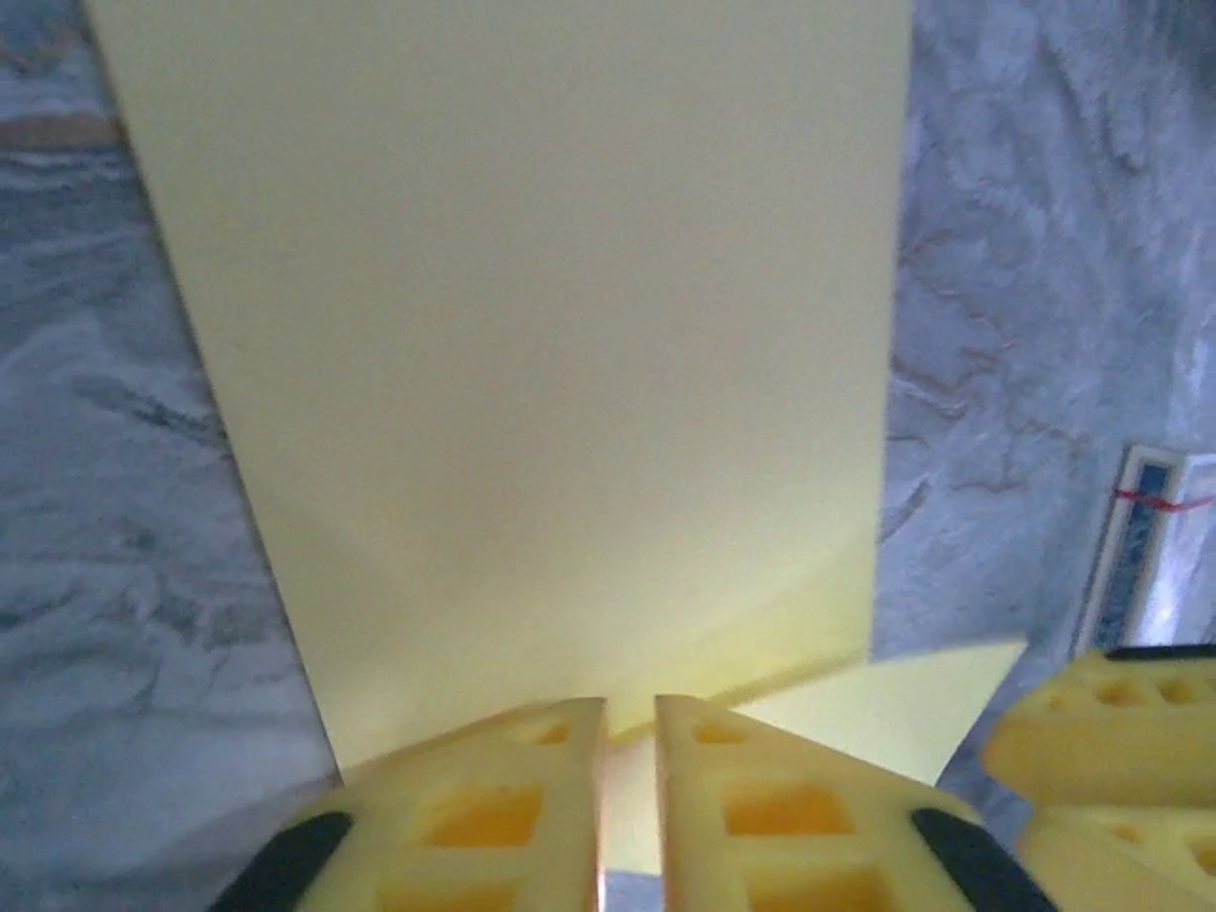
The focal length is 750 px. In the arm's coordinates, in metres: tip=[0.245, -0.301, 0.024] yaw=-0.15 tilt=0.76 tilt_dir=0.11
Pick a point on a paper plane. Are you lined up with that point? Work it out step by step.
Paper plane: pixel (534, 342)
Spot straight below the gripper: (572, 699)
Error right in the image ≈ -0.005 m
Error up in the image ≈ 0.049 m
Image right, in the arm's axes = (cos(yaw), sin(yaw)) = (cos(-0.15), sin(-0.15)) = (0.989, -0.149)
Image up, in the arm's axes = (-sin(yaw), cos(yaw)) = (0.149, 0.989)
Move = error right × image right + error up × image up = -0.005 × (0.989, -0.149) + 0.049 × (0.149, 0.989) = (0.002, 0.049) m
Goal = tip + move = (0.245, -0.301) + (0.002, 0.049) = (0.247, -0.252) m
Distance to move = √(0.002² + 0.049²) = 0.049 m
Lined up (within 0.02 m)? 0.049 ≥ 0.02, so no
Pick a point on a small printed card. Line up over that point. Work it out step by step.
Small printed card: pixel (1142, 551)
Spot straight below the gripper: (572, 699)
Error right in the image ≈ 0.238 m
Error up in the image ≈ -0.042 m (as if seen from straight overhead; perspective puts the point's pixel above the landing spot)
Image right, in the arm's axes = (cos(yaw), sin(yaw)) = (cos(-0.15), sin(-0.15)) = (0.989, -0.149)
Image up, in the arm's axes = (-sin(yaw), cos(yaw)) = (0.149, 0.989)
Move = error right × image right + error up × image up = 0.238 × (0.989, -0.149) + (-0.042) × (0.149, 0.989) = (0.229, -0.077) m
Goal = tip + move = (0.245, -0.301) + (0.229, -0.077) = (0.474, -0.378) m
Distance to move = √(0.229² + (-0.077)²) = 0.242 m
Lined up to begin with (within 0.02 m)? 0.242 ≥ 0.02, so no
